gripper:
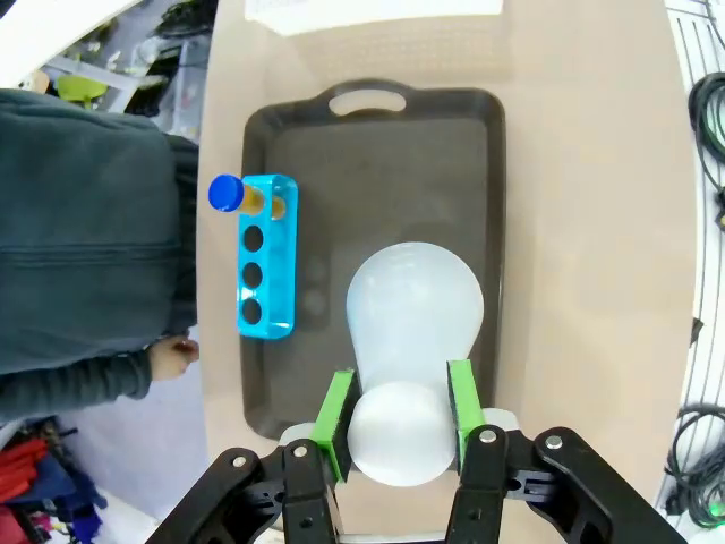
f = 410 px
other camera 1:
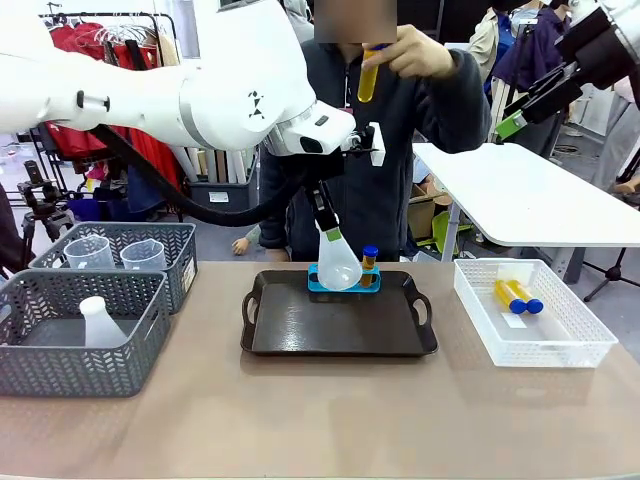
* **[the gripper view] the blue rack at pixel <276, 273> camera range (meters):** 0.426
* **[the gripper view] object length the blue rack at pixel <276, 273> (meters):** 0.172
